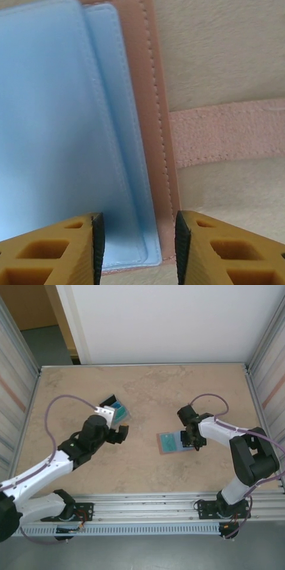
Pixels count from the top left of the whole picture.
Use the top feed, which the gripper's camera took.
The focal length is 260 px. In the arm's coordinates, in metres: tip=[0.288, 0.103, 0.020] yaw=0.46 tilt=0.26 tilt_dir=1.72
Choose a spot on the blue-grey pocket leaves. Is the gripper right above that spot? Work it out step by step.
Blue-grey pocket leaves: pixel (16, 105)
Going straight down, the gripper lands at: (139, 214)
Gap right in the image: about -0.041 m
Gap up in the image: about 0.043 m
Image right, in the arm's axes = (cos(yaw), sin(yaw)) = (cos(0.46), sin(0.46)) = (0.896, 0.444)
Image up, in the arm's axes = (-sin(yaw), cos(yaw)) = (-0.444, 0.896)
Move = gap right * image right + gap up * image up = -0.041 * (0.896, 0.444) + 0.043 * (-0.444, 0.896) = (-0.056, 0.020) m
New position = tip + move = (0.288, 0.103) + (-0.056, 0.020) = (0.232, 0.123) m
Length of the move = sqrt((-0.056)^2 + 0.020^2) = 0.059 m
Lined up (within 0.02 m)? 0.059 >= 0.02, so no
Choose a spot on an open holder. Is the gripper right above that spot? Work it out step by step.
Open holder: pixel (159, 105)
Going straight down, the gripper lands at: (139, 214)
Gap right in the image: about 0.007 m
Gap up in the image: about 0.042 m
Image right, in the arm's axes = (cos(yaw), sin(yaw)) = (cos(0.46), sin(0.46)) = (0.896, 0.444)
Image up, in the arm's axes = (-sin(yaw), cos(yaw)) = (-0.444, 0.896)
Move = gap right * image right + gap up * image up = 0.007 * (0.896, 0.444) + 0.042 * (-0.444, 0.896) = (-0.012, 0.041) m
New position = tip + move = (0.288, 0.103) + (-0.012, 0.041) = (0.276, 0.144) m
Length of the move = sqrt((-0.012)^2 + 0.041^2) = 0.043 m
Lined up (within 0.02 m)? 0.043 >= 0.02, so no
